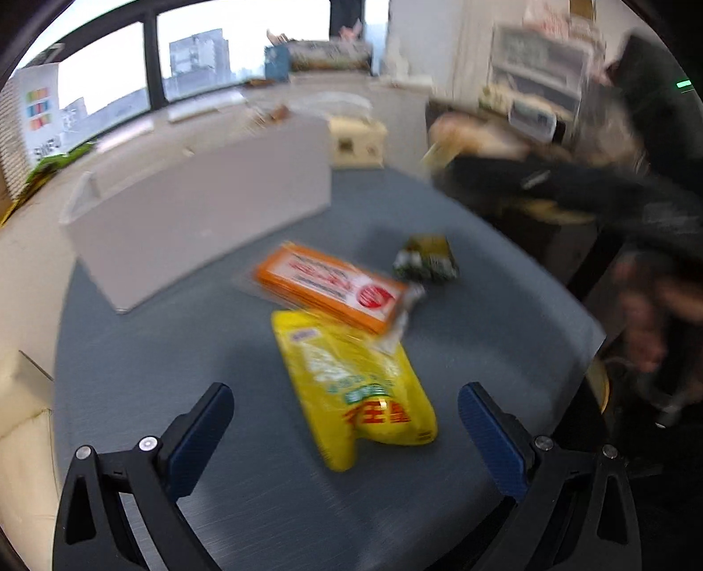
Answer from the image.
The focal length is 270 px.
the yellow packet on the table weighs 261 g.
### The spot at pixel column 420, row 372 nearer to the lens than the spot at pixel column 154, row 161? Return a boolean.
true

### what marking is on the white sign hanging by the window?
a grid of coloured blocks

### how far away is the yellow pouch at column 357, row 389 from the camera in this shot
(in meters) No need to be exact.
0.15

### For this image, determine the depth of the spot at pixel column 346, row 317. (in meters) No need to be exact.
0.20

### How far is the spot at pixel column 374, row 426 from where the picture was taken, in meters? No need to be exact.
0.14

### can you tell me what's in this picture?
a gripper reaches over a dark grey table with a few packaged items on it, with a big white box, windows and a blurry robot arm in view behind.

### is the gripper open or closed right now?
it's open

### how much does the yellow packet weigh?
261 g

